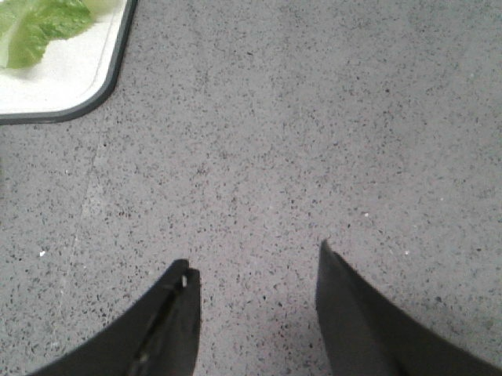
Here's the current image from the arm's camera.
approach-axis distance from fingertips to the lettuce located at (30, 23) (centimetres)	29
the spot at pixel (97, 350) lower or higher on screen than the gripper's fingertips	lower
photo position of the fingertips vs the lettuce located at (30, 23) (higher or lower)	lower
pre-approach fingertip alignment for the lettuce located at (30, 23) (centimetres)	21 left, then 8 up
